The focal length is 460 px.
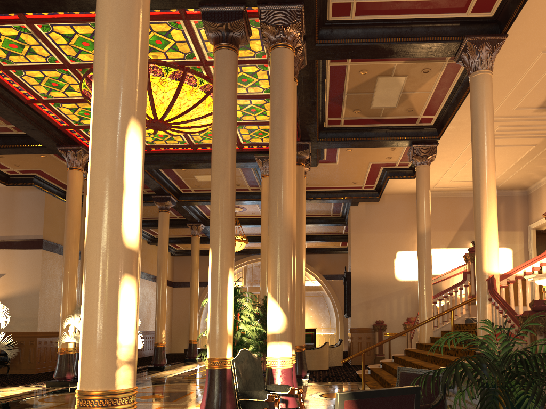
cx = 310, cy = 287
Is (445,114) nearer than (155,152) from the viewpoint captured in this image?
Yes

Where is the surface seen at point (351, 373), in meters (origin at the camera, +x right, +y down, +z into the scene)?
(1.27, 2.55, 13.61)

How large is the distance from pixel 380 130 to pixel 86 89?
21.3 feet

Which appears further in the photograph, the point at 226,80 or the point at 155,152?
the point at 155,152

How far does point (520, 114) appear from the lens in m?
11.0

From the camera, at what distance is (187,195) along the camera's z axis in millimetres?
16520

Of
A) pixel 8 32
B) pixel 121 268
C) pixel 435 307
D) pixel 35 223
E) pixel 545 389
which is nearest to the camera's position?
pixel 545 389

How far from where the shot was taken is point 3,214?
15.2 meters

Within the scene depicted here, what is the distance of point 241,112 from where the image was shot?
10.4 meters

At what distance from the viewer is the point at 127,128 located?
3.04 metres

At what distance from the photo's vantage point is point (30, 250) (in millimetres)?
15074

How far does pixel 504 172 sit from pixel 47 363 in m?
16.1

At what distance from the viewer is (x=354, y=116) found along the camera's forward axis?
1072 centimetres

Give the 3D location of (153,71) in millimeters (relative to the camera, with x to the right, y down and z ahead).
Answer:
(-2892, -3925, 8417)

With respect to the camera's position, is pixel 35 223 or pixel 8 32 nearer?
pixel 8 32

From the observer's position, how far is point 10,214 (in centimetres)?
1520

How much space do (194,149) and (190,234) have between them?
11623mm

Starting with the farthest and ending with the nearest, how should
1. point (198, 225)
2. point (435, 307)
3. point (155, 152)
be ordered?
point (198, 225) > point (155, 152) > point (435, 307)

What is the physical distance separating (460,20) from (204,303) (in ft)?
19.6

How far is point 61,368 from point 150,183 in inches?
247

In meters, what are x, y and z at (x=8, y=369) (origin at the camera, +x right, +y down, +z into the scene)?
(-9.04, 2.50, 13.99)

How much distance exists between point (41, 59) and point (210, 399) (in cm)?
697

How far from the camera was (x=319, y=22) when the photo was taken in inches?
286
